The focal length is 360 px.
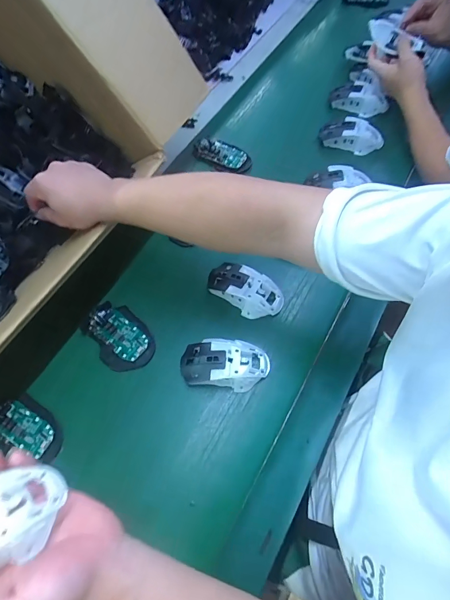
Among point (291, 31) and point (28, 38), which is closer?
point (28, 38)

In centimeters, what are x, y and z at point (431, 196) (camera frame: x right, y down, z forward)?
(17.0, -8.5, 29.2)

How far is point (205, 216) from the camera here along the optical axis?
0.39 m

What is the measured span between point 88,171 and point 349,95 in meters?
0.52

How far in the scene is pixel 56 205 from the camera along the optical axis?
1.464 ft

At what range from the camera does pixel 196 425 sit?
0.47 m

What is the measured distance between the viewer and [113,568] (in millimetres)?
281

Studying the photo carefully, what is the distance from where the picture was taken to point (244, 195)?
37.2 cm

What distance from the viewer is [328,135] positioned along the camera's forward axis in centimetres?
65.9

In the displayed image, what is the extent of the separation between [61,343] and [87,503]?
0.49 m

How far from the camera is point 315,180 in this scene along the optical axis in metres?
0.61

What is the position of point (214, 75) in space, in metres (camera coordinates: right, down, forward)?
(-0.025, -0.528, 0.839)

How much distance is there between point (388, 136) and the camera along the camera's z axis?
0.64m

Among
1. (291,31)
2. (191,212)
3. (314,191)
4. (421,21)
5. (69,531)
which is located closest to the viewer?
(69,531)

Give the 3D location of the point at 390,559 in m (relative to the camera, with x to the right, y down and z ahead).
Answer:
(0.120, 0.188, 0.259)

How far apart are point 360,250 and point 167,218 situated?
0.21 m

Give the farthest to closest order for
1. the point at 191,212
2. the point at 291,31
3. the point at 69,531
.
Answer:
the point at 291,31, the point at 191,212, the point at 69,531

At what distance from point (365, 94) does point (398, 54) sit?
0.247 feet

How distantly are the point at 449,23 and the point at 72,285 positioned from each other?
85.2 centimetres

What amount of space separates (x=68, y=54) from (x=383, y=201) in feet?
1.44

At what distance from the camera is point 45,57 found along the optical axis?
1.624 feet

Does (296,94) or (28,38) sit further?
(296,94)
